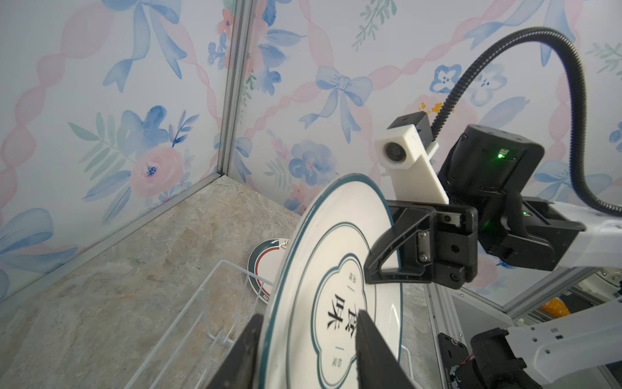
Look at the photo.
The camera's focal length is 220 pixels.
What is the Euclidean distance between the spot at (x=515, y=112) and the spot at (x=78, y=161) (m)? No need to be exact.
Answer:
0.83 meters
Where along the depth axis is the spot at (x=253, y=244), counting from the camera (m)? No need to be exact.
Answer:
0.55 meters
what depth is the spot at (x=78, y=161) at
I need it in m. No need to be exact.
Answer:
0.35 meters
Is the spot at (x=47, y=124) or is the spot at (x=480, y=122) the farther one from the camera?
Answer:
The spot at (x=480, y=122)
